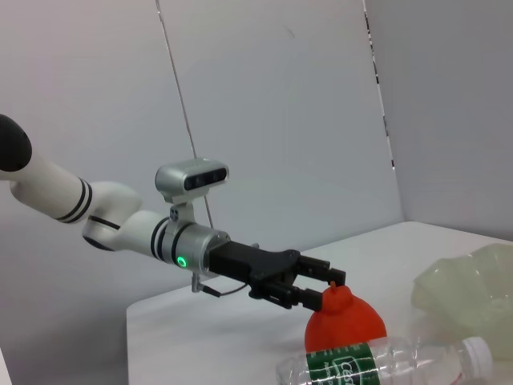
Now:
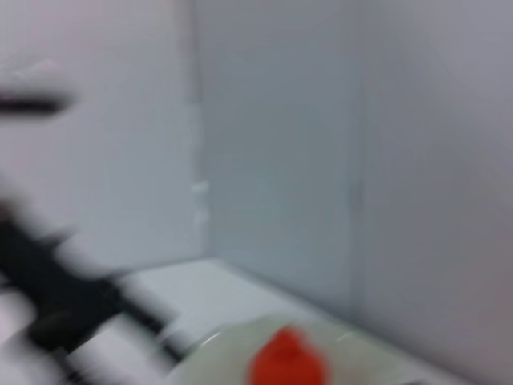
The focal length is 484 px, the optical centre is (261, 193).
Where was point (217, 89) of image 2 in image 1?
[381, 58]
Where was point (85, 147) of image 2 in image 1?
[271, 140]
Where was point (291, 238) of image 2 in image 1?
[489, 186]
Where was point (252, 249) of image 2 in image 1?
[446, 207]
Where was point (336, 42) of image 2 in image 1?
out of view
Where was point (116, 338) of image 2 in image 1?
hidden
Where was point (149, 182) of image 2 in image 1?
[331, 161]
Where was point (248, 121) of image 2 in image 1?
[418, 79]
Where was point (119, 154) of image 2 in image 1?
[300, 140]
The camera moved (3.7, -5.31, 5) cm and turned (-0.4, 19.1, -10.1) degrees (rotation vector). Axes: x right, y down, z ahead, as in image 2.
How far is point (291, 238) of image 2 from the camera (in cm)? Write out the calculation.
In image 1: (489, 186)
Lens distortion: small
With the camera's turn undone = (489, 186) rotated by (0.4, -19.1, 10.1) degrees = (312, 206)
Shift in y = 206 − 238 = -32 px
Pixels from centre = 206 − 193 = 13 px
Depth = (focal length × move down − pixels from centre × move ahead) ÷ shift = (484 × (-5.31) − 13 × 5) ÷ (-32) = (-2570.04 − 65) ÷ (-32) = -2635.04 ÷ (-32) = 82.3 cm
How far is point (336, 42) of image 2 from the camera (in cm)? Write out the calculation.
In image 1: out of view, so can't triangulate
Depth by eye ≈ 67.5 cm
